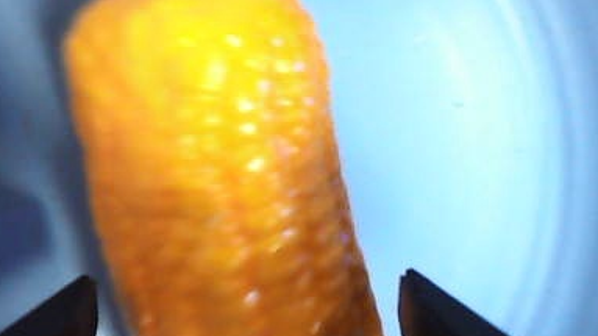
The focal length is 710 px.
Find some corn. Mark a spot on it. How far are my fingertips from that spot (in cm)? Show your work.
Where the fingertips would meet: pixel (256, 293), depth ≈ 12.3 cm
Corn: pixel (225, 247), depth ≈ 12.8 cm
Forward = object depth - fingertip depth = 12.8 - 12.3 = 0.5 cm
Right of the fingertips ≈ -0.6 cm
Down from the fingertips ≈ -0.7 cm
Total distance = √(forward² + right² + down²) = √(0.5² + (-0.6)² + (-0.7)²) = 1.0 cm
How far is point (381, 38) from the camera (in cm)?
19.0
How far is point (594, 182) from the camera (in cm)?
25.5
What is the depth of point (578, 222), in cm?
24.7
